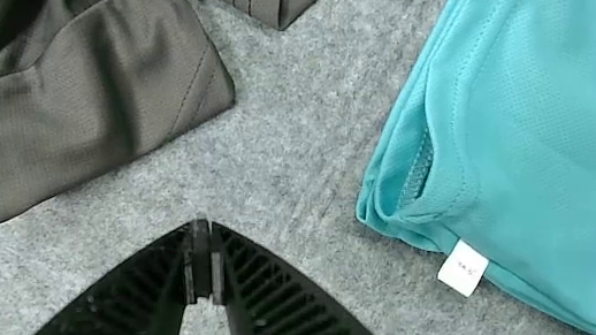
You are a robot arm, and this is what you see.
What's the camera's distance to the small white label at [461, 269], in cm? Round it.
19 centimeters

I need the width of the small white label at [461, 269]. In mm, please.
13 millimeters

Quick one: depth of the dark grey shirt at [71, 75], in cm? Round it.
18 centimeters

